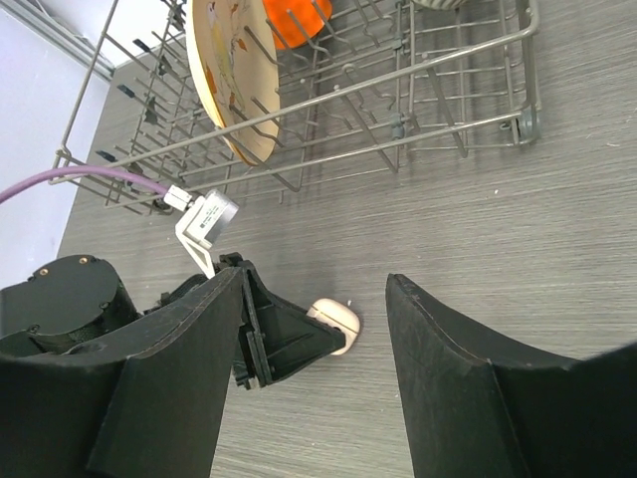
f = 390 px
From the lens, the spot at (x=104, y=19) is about 30 in away.
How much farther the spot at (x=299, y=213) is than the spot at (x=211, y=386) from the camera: 13 in.
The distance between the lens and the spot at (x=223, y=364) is 5 in.
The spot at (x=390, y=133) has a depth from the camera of 17 in.
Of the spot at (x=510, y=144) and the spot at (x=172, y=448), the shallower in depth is the spot at (x=172, y=448).
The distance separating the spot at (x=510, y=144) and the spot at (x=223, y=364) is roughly 13 in.
